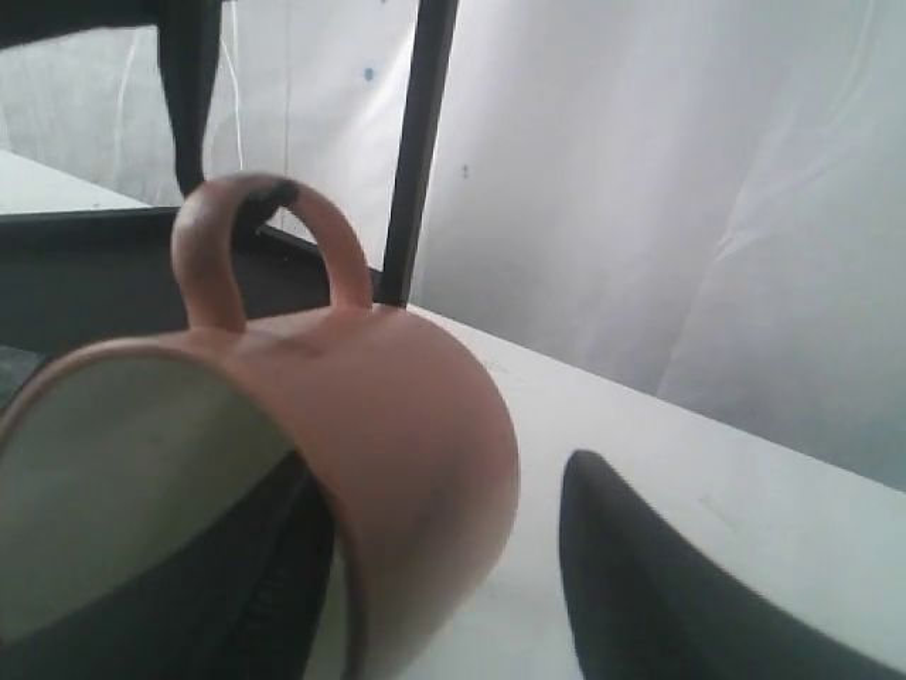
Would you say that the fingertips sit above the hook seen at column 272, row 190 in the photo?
No
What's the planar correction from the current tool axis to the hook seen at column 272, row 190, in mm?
Left 32 mm, up 47 mm
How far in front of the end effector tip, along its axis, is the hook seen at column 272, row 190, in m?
0.029 m
